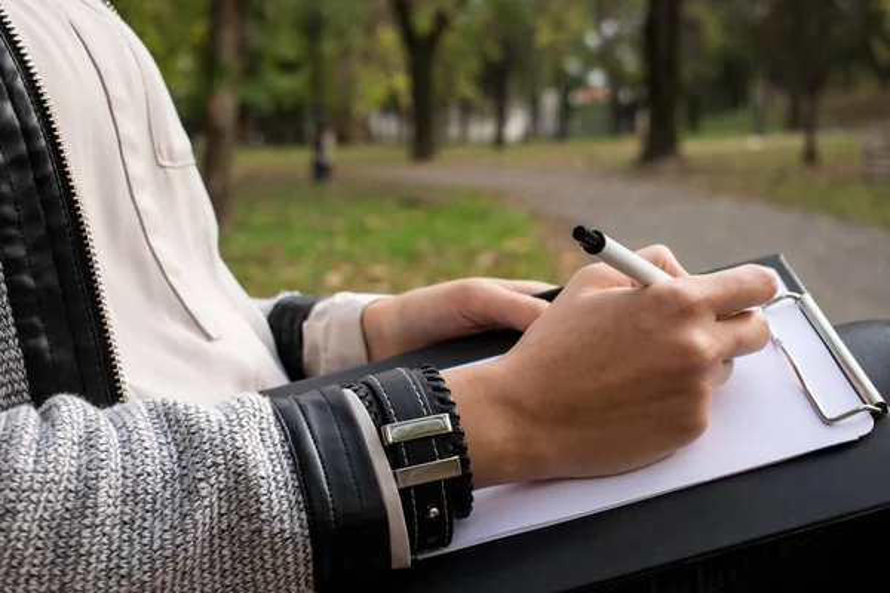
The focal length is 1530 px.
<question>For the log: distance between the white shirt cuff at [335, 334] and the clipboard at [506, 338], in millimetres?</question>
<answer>141 millimetres.</answer>
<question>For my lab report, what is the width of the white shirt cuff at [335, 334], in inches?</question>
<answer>2.1 inches.</answer>
